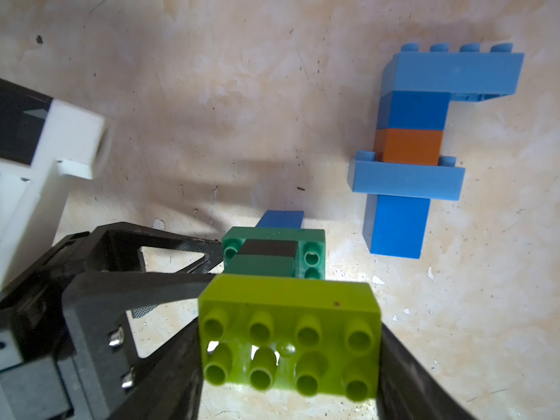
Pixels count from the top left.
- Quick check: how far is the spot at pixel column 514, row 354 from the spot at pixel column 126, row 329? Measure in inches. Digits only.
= 11.1
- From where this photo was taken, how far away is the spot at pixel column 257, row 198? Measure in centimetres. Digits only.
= 19.6
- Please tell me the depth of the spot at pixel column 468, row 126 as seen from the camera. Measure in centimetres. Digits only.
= 15.7
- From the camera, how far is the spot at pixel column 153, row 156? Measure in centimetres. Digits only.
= 20.3
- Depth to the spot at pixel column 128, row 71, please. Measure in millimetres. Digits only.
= 188
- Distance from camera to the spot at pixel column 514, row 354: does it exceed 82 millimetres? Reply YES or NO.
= YES.
